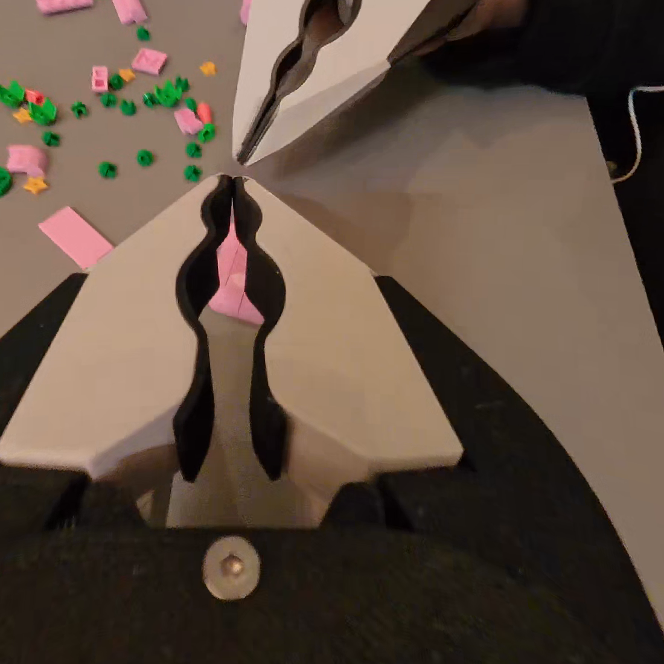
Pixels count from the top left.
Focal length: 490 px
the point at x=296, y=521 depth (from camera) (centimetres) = 18.0
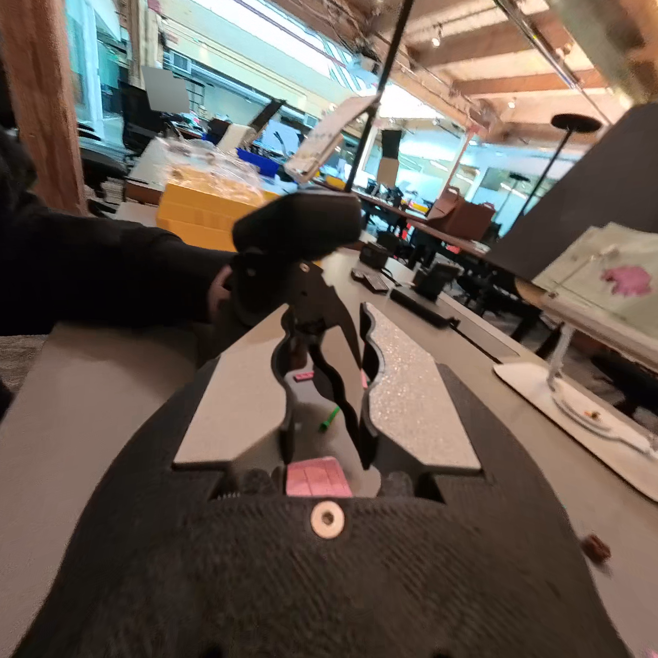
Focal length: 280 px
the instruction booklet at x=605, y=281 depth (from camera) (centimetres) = 34.1
